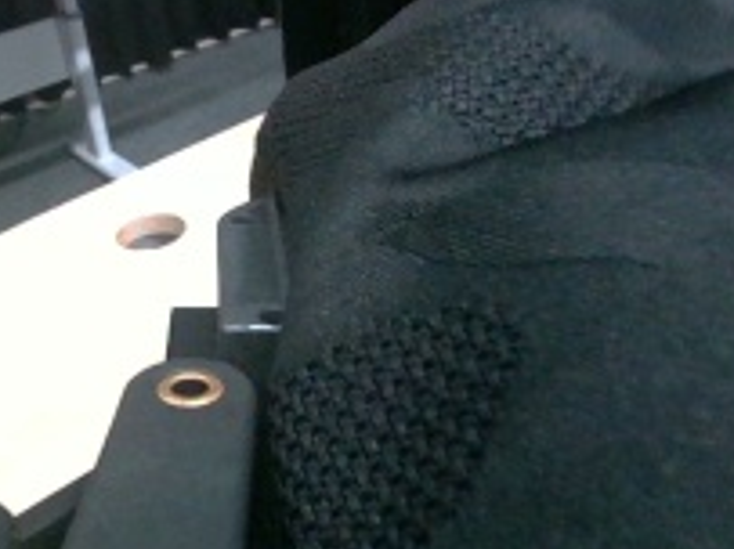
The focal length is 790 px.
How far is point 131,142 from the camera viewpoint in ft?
6.685

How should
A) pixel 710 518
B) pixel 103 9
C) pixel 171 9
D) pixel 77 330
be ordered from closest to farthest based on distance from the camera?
pixel 710 518 < pixel 77 330 < pixel 103 9 < pixel 171 9

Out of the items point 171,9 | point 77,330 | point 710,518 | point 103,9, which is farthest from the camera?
point 171,9

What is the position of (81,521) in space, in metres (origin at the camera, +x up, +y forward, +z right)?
(-0.019, 0.059, -0.022)

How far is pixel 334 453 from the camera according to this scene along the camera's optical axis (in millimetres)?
70

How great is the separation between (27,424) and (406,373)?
0.363m

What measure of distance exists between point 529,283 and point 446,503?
0.065 ft

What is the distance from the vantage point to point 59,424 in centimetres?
38.1

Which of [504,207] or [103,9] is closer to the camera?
[504,207]

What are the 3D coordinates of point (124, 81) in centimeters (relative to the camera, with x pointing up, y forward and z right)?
(62.3, 241.2, -77.7)

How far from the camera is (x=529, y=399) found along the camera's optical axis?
6.7 cm

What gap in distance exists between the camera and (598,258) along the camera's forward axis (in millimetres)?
70

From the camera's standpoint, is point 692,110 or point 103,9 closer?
point 692,110

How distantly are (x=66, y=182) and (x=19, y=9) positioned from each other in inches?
21.92

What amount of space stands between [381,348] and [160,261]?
0.446 m

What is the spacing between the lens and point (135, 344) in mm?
430

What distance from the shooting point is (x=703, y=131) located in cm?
7.4

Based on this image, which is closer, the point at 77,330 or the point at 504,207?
the point at 504,207

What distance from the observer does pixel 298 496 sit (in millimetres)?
70

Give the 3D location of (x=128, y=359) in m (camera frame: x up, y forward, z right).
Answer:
(-0.047, 0.420, -0.132)

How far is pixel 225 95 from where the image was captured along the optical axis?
226.7cm

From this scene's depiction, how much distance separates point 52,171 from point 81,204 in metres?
1.488
